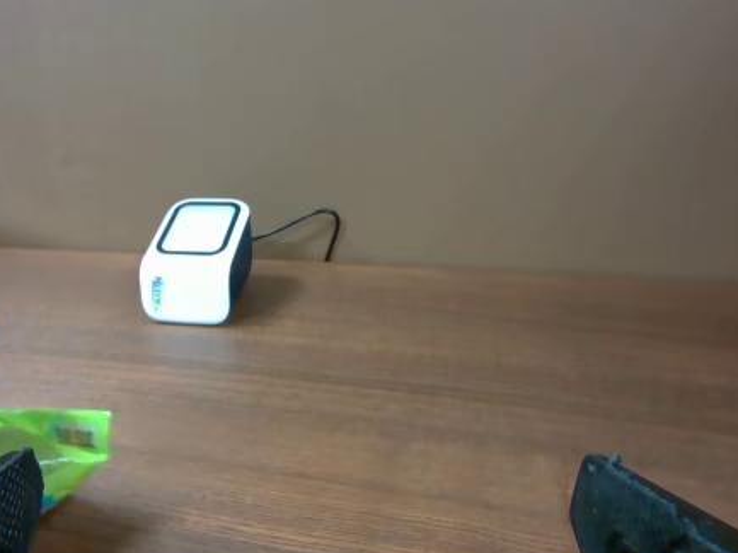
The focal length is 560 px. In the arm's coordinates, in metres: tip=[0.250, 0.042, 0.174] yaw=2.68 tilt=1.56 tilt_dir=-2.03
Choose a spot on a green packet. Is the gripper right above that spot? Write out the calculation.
Green packet: at (63, 432)
Going straight down, the gripper lands: below the picture
Error right in the picture ≈ -0.143 m
Error up in the picture ≈ 0.171 m
Picture right, in the arm's axes = (cos(yaw), sin(yaw)) = (cos(2.68), sin(2.68)) = (-0.895, 0.445)
Picture up, in the arm's axes = (-sin(yaw), cos(yaw)) = (-0.445, -0.895)
Move = error right × picture right + error up × picture up = -0.143 × (-0.895, 0.445) + 0.171 × (-0.445, -0.895) = (0.052, -0.217) m
Goal = tip + move = (0.250, 0.042) + (0.052, -0.217) = (0.302, -0.175) m
Distance to move = √(0.052² + (-0.217)²) = 0.223 m
Lined up (within 0.02 m)? 0.223 ≥ 0.02, so no
